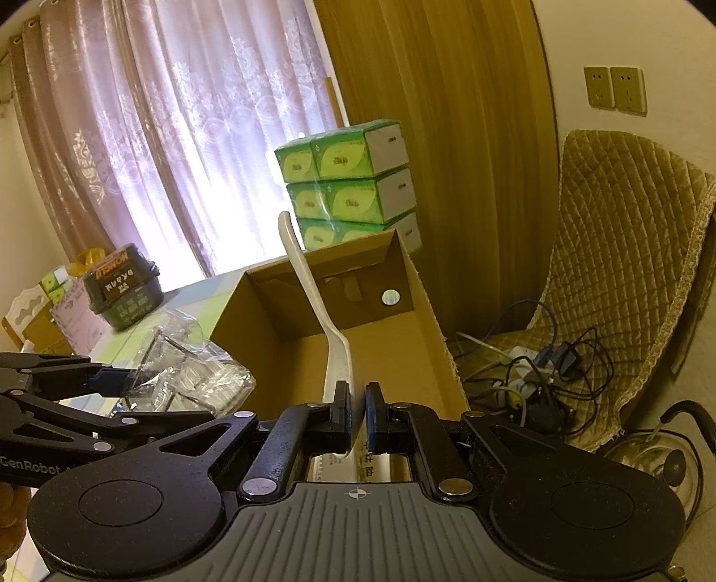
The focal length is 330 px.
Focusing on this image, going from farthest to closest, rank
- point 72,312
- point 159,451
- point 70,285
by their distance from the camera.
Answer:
1. point 70,285
2. point 72,312
3. point 159,451

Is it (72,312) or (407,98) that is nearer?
(407,98)

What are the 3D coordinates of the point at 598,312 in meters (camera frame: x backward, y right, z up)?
(-0.571, 0.506, -0.005)

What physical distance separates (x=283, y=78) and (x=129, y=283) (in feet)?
3.664

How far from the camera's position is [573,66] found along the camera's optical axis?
46.0 cm

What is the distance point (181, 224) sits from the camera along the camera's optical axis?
4.863 ft

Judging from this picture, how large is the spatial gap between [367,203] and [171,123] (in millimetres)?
1339

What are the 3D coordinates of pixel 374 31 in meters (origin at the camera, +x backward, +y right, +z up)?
(-0.514, 0.038, 0.572)

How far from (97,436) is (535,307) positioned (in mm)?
1019

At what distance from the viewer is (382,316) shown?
1.578 feet

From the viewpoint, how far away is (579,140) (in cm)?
51.2

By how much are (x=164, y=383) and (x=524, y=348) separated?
0.672 meters

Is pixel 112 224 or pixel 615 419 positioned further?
pixel 112 224

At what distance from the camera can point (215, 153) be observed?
1.377 m

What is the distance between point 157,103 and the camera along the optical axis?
3.808ft

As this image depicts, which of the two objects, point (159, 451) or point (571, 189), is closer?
point (159, 451)

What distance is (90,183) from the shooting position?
1.316m

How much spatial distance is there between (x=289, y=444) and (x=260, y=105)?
1589 millimetres

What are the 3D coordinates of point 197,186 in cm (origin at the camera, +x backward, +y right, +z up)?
(-143.9, -78.2, 60.3)

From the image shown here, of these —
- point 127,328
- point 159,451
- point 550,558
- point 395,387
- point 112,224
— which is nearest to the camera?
point 550,558

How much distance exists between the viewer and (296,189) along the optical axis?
2.174 feet

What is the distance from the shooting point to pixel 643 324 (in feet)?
1.383

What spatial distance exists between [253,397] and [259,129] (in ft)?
4.532
